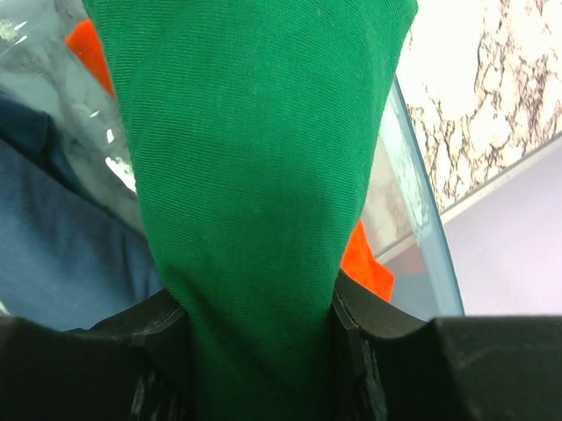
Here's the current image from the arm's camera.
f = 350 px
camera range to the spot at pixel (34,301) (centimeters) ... 15.9
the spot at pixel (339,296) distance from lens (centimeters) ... 9.3
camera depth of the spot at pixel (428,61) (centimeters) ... 23.7
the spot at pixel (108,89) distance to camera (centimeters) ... 18.3
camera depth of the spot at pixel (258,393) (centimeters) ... 9.4
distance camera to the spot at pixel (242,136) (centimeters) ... 8.1
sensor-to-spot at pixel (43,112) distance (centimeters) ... 16.8
